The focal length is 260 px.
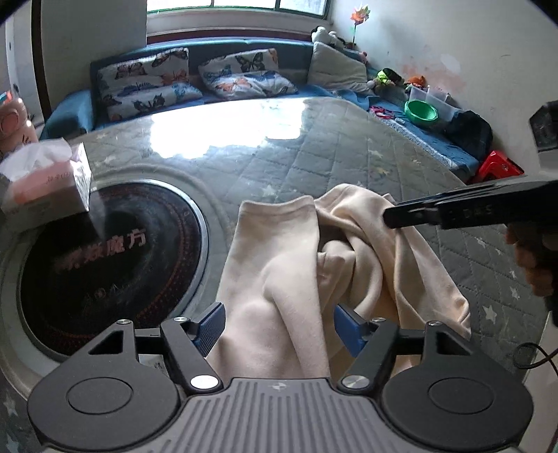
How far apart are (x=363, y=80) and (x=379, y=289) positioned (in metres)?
2.31

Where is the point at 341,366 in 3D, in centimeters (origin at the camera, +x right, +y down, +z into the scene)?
(4.4, 8.6, 16.7)

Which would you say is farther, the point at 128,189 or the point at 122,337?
the point at 128,189

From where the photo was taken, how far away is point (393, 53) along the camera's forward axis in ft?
5.80

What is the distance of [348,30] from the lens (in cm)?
200.4

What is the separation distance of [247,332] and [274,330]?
0.02 meters

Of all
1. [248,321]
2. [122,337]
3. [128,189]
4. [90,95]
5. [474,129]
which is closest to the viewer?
[122,337]

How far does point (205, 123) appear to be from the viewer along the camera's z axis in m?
0.42

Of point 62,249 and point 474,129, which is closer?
point 62,249

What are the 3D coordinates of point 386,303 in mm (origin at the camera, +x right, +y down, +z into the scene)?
(92, 50, 205)

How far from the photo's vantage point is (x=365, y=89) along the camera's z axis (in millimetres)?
1790

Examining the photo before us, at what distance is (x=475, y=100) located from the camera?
4.451 feet

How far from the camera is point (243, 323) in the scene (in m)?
0.17

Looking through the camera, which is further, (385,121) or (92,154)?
(385,121)

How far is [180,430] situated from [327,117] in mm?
571

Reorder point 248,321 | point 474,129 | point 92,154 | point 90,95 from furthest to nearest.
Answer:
point 474,129 → point 90,95 → point 92,154 → point 248,321

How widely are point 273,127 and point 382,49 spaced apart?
2.42 m

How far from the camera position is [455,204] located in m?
0.14

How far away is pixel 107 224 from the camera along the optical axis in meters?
0.25

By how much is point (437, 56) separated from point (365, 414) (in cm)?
250.5

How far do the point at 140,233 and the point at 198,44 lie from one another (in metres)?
1.76

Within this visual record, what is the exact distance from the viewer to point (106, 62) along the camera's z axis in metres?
1.05

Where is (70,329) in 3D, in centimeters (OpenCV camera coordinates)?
(-18.5, 7.5, 16.4)
